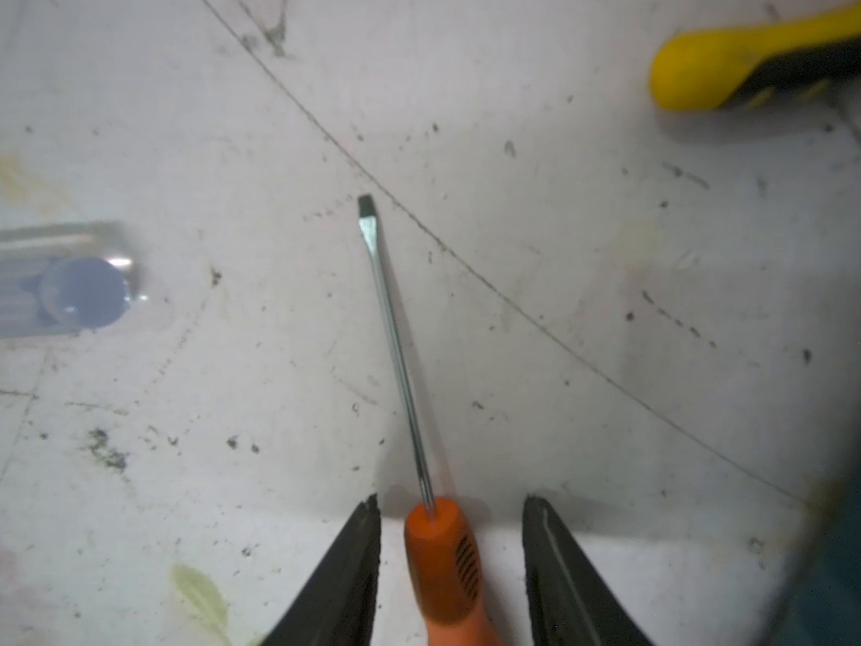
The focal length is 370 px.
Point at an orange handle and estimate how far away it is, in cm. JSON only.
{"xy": [440, 540], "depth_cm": 9.0}
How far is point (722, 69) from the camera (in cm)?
6.3
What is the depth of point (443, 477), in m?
0.100
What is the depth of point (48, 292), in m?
0.095
